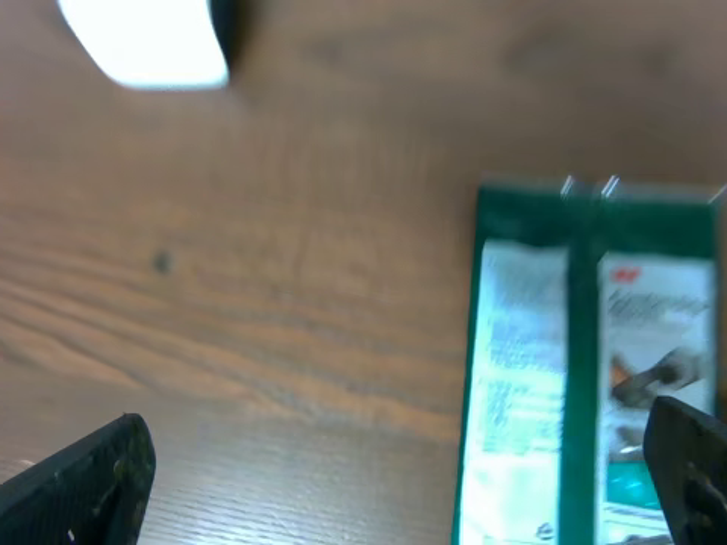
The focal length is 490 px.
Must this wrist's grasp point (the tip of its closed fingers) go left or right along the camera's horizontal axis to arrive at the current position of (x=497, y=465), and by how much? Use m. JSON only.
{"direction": "right", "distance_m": 0.067}

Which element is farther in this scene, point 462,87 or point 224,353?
point 462,87

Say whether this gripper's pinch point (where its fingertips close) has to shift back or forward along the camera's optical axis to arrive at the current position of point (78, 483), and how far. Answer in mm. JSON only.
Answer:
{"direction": "back", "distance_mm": 18}

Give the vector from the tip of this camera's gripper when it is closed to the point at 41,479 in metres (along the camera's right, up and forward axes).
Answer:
(-0.050, 0.005, -0.023)

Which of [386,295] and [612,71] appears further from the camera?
[612,71]

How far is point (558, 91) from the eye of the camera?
1.057ft

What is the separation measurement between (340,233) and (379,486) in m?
0.151

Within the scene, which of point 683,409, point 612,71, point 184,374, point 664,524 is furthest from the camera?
point 612,71

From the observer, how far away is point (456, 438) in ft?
0.905

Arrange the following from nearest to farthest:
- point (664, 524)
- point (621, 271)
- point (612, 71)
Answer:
1. point (664, 524)
2. point (621, 271)
3. point (612, 71)

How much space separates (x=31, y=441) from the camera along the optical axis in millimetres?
297

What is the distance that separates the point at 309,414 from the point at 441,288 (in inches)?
4.22

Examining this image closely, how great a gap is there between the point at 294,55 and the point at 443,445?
0.276 metres

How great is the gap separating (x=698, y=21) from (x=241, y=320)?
0.368 metres

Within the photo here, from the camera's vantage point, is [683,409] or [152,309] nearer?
[683,409]

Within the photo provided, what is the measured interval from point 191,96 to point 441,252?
205mm

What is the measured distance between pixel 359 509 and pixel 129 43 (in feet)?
1.021

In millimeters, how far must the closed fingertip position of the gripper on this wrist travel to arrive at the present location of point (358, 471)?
198

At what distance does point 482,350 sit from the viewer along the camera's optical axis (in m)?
0.275

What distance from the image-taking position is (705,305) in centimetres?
26.4

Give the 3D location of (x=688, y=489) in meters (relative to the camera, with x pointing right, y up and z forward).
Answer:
(0.055, -0.037, 0.080)

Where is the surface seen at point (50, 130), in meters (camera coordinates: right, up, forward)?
(-0.217, 0.098, 0.348)

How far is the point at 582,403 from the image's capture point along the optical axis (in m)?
0.260

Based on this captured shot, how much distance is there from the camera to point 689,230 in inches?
10.86

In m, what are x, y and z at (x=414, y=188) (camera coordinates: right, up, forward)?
(0.033, 0.054, 0.314)

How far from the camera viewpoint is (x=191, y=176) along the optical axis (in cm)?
33.0

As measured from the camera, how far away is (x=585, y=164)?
0.308 meters
